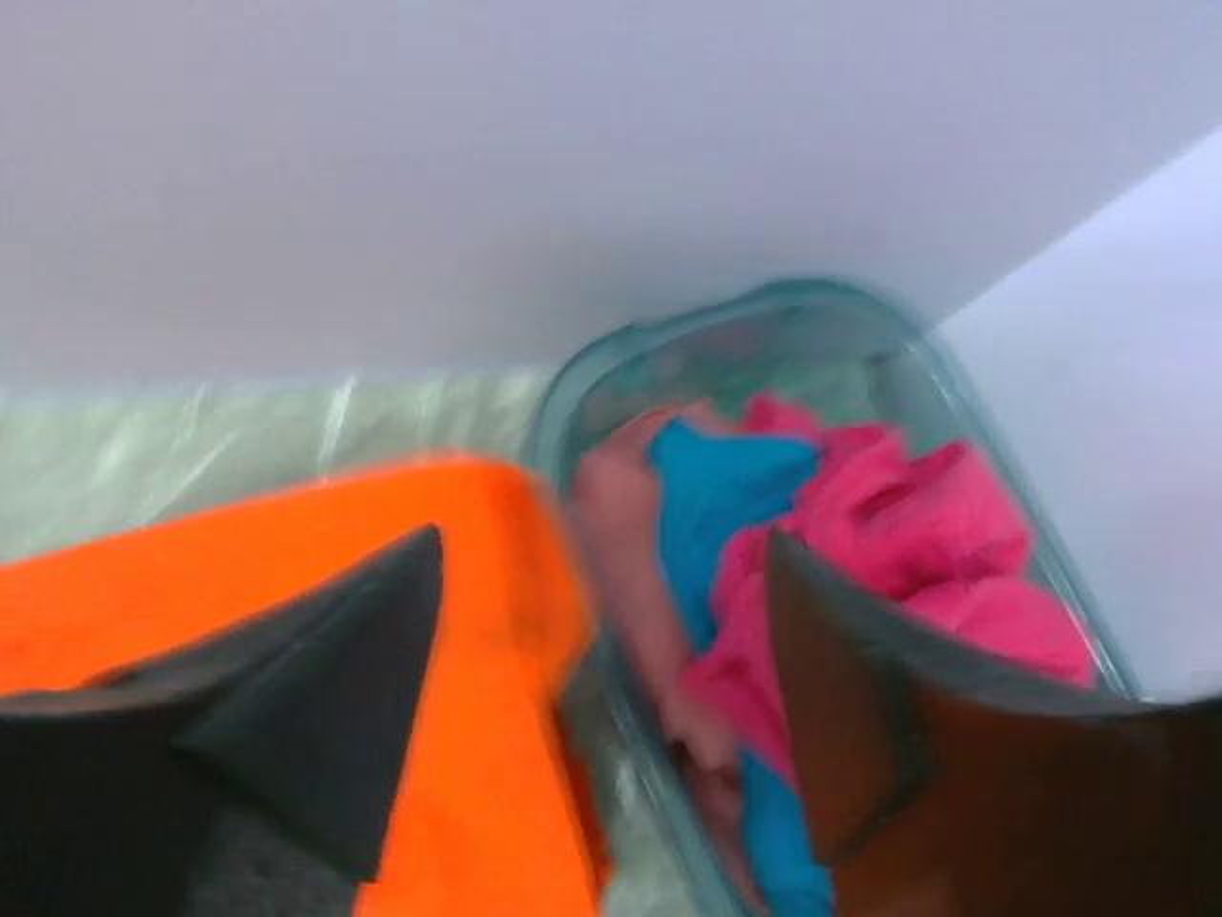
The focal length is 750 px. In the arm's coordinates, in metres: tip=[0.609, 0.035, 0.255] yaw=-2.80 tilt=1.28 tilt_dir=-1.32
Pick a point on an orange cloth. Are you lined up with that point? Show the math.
Orange cloth: pixel (489, 835)
Spot straight below the gripper: (476, 668)
Offset right in the image ~ 0.011 m
Offset up in the image ~ -0.071 m
Image right, in the arm's axes = (cos(yaw), sin(yaw)) = (cos(-2.80), sin(-2.80)) = (-0.942, -0.335)
Image up, in the arm's axes = (-sin(yaw), cos(yaw)) = (0.335, -0.942)
Move = offset right * image right + offset up * image up = 0.011 * (-0.942, -0.335) + (-0.071) * (0.335, -0.942) = (-0.034, 0.063) m
Target = tip + move = (0.609, 0.035) + (-0.034, 0.063) = (0.575, 0.098) m
Distance to move = sqrt((-0.034)**2 + 0.063**2) = 0.072 m
Lined up (within 0.02 m)? 0.072 >= 0.02, so no
